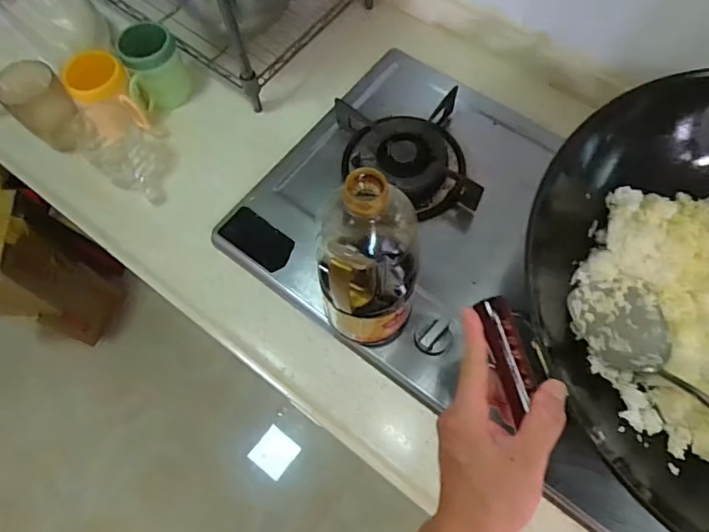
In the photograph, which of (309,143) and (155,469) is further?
(155,469)

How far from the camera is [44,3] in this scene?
0.814 m

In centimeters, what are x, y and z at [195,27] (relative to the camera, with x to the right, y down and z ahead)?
(-26.3, -39.4, 84.6)

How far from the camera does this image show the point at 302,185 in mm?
703

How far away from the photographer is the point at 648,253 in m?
0.526

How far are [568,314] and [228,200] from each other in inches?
19.24

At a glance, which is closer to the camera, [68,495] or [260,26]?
[260,26]

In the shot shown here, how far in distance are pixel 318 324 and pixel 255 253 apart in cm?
12.5

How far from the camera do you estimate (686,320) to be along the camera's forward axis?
20.42 inches

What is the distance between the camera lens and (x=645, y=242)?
1.729 ft

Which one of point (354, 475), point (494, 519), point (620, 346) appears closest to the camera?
point (494, 519)

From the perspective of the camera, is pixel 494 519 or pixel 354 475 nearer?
pixel 494 519

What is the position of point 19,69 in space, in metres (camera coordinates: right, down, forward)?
(-0.569, -0.334, 0.869)

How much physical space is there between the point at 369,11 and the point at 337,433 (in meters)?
0.672

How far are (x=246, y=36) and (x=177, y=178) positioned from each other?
9.16 inches

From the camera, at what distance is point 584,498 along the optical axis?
1.798ft

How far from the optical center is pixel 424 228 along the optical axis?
726 millimetres

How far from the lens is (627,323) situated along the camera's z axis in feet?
1.692

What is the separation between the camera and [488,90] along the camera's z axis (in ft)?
2.730

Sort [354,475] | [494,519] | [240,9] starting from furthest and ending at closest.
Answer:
[354,475], [240,9], [494,519]

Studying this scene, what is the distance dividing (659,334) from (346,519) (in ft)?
3.518

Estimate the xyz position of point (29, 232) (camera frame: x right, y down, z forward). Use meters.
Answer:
(-0.767, -0.080, 1.207)

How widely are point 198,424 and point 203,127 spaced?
39.19 inches
